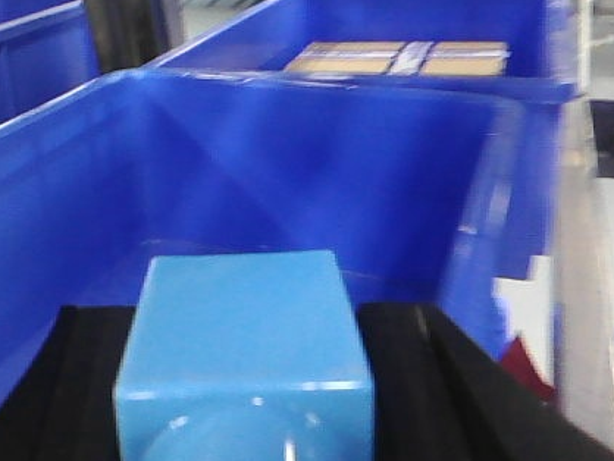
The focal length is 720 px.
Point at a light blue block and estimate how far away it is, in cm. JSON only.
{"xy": [243, 385], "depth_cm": 8.6}
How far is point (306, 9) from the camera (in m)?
0.96
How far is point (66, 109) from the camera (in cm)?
53.0
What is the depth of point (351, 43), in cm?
93.1
